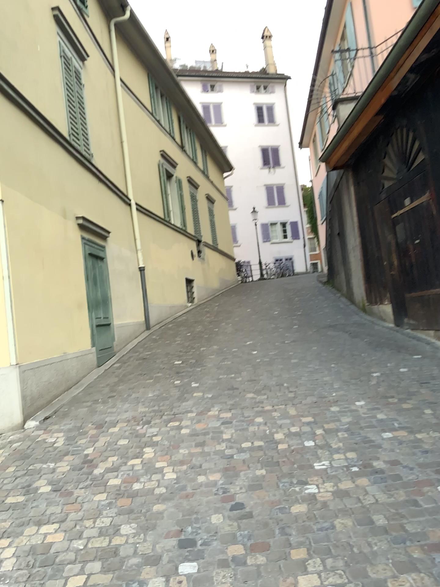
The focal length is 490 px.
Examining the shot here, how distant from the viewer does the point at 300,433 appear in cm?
389

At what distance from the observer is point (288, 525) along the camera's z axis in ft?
8.59

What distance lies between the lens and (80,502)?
121 inches

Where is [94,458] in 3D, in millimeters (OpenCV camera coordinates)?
(-970, 1274, 3742)

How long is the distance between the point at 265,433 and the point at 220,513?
1.23m

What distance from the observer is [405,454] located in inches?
131

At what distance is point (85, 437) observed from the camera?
4195 millimetres

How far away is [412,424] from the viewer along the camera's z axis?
3.81 m

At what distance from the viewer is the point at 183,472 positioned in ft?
11.1

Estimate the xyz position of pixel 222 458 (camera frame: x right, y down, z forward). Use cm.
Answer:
(1, 121, 355)

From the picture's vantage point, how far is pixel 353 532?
2498mm

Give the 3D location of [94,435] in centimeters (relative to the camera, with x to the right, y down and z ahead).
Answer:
(-110, 124, 423)

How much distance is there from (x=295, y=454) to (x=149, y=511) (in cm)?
115

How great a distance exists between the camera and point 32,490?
331cm
